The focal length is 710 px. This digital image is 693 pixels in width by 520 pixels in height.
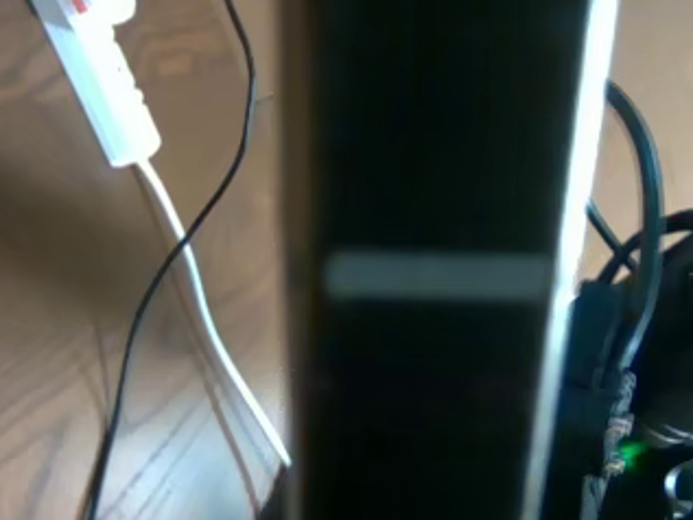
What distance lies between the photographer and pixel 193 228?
2.209 feet

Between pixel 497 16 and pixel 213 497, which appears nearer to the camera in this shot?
pixel 497 16

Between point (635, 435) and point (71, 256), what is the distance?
379mm

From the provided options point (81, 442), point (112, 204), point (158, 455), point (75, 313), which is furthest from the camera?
point (112, 204)

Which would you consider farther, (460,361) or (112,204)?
(112,204)

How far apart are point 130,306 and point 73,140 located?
0.130m

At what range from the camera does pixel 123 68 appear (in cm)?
59.0

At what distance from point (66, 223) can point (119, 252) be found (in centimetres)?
5.9

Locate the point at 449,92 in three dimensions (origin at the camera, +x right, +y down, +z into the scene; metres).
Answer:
(0.007, -0.011, 0.046)

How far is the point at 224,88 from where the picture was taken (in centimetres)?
88.5

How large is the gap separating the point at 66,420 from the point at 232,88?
585 mm

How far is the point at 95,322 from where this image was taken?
486mm

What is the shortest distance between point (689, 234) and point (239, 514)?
19.2 centimetres

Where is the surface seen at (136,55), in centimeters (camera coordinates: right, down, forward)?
(-19.9, -19.6, 68.0)

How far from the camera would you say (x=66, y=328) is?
1.502 ft

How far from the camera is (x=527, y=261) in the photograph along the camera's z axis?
0.051 m

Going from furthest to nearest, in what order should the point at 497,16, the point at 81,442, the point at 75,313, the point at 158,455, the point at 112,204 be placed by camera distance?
the point at 112,204, the point at 158,455, the point at 75,313, the point at 81,442, the point at 497,16

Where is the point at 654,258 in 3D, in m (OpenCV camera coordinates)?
(0.095, 0.000, 0.213)

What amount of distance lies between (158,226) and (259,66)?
416mm

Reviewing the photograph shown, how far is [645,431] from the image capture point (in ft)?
0.764

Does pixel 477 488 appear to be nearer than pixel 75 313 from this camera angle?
Yes

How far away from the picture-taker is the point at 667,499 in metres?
0.263

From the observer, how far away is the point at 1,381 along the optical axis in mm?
393
